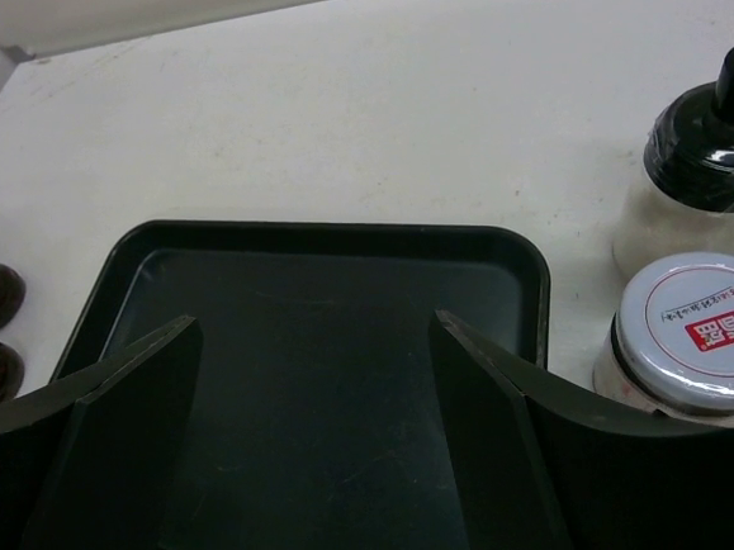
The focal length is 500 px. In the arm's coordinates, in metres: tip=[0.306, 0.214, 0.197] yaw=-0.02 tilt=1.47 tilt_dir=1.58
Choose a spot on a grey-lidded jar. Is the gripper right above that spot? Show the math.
Grey-lidded jar: pixel (683, 332)
Going straight down, the gripper lands at: (425, 452)
Error right in the image ≈ 0.119 m
Error up in the image ≈ 0.013 m
Image right, in the arm's axes = (cos(yaw), sin(yaw)) = (cos(-0.02), sin(-0.02)) = (1.000, -0.020)
Image up, in the arm's axes = (-sin(yaw), cos(yaw)) = (0.020, 1.000)
Move = error right × image right + error up × image up = 0.119 × (1.000, -0.020) + 0.013 × (0.020, 1.000) = (0.119, 0.011) m
Goal = tip + move = (0.306, 0.214) + (0.119, 0.011) = (0.425, 0.225) m
Distance to move = √(0.119² + 0.011²) = 0.120 m
Lined up (within 0.02 m)? 0.120 ≥ 0.02, so no
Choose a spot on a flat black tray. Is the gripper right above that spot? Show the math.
Flat black tray: pixel (328, 228)
Going straight down, the gripper lands at: (425, 452)
Error right in the image ≈ -0.046 m
Error up in the image ≈ 0.152 m
Image right, in the arm's axes = (cos(yaw), sin(yaw)) = (cos(-0.02), sin(-0.02)) = (1.000, -0.020)
Image up, in the arm's axes = (-sin(yaw), cos(yaw)) = (0.020, 1.000)
Move = error right × image right + error up × image up = -0.046 × (1.000, -0.020) + 0.152 × (0.020, 1.000) = (-0.043, 0.153) m
Goal = tip + move = (0.306, 0.214) + (-0.043, 0.153) = (0.263, 0.367) m
Distance to move = √((-0.043)² + 0.153²) = 0.159 m
Lined up (within 0.02 m)? 0.159 ≥ 0.02, so no
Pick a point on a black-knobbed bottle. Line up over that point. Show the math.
Black-knobbed bottle: pixel (690, 180)
Going straight down, the gripper lands at: (425, 452)
Error right in the image ≈ 0.142 m
Error up in the image ≈ 0.077 m
Image right, in the arm's axes = (cos(yaw), sin(yaw)) = (cos(-0.02), sin(-0.02)) = (1.000, -0.020)
Image up, in the arm's axes = (-sin(yaw), cos(yaw)) = (0.020, 1.000)
Move = error right × image right + error up × image up = 0.142 × (1.000, -0.020) + 0.077 × (0.020, 1.000) = (0.144, 0.074) m
Goal = tip + move = (0.306, 0.214) + (0.144, 0.074) = (0.450, 0.288) m
Distance to move = √(0.144² + 0.074²) = 0.162 m
Lined up before moving (within 0.02 m)? 0.162 ≥ 0.02, so no
